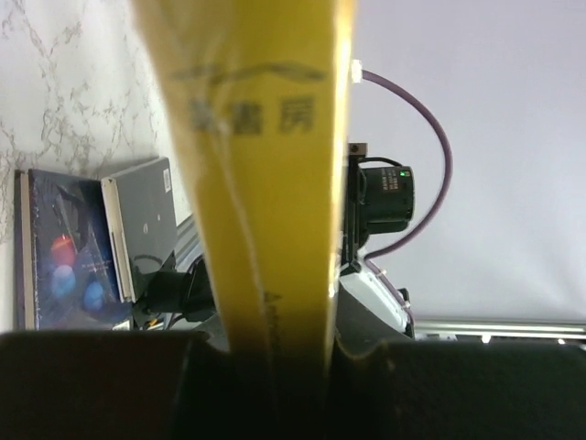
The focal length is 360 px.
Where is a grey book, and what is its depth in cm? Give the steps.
Pixel: (137, 192)
Edge pixels: (134, 167), (150, 280)
Size in the image = sqrt((150 - 134)^2 + (280 - 167)^2) = 114 px
Actual size: about 15.3 cm
Depth = focal length * actual size / size in the image = 360 * 15.3 / 114 = 48.3 cm
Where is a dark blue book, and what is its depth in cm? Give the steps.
Pixel: (66, 275)
Edge pixels: (15, 249), (110, 249)
Size in the image = 110 - 15 = 95 px
Actual size: about 10.0 cm
Depth = focal length * actual size / size in the image = 360 * 10.0 / 95 = 37.9 cm
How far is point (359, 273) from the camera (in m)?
0.420
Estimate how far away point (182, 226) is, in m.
0.701
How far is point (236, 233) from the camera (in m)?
0.060
